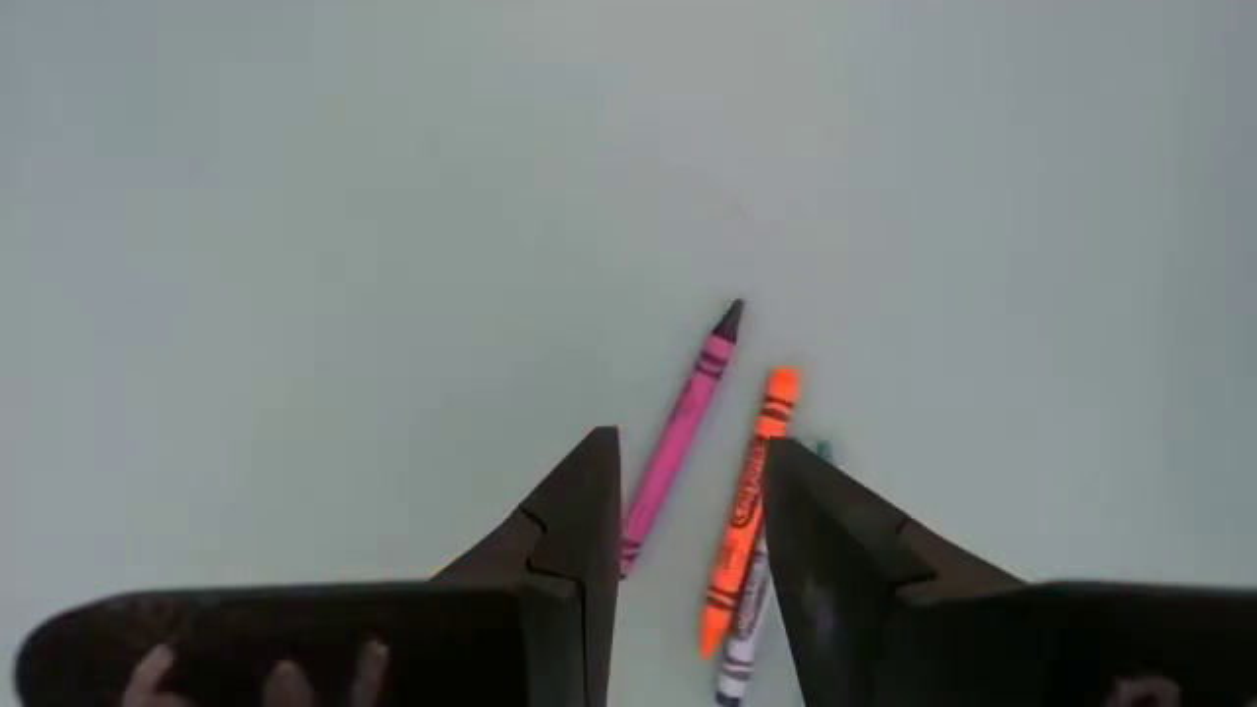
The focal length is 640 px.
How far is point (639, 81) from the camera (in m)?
0.186
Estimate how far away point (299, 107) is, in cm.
18.4
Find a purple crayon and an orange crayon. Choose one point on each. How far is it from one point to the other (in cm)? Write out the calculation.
Purple crayon: at (717, 346), depth ≈ 19.3 cm
Orange crayon: at (782, 381), depth ≈ 19.2 cm
Difference in the image plane ≈ 2.2 cm
Depth difference = 19.3 - 19.2 = 0.1 cm
Straight-line distance = √(difference in the image plane² + depth difference²) = √(2.2² + 0.1²) = 2.2 cm
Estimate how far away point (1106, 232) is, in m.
0.195
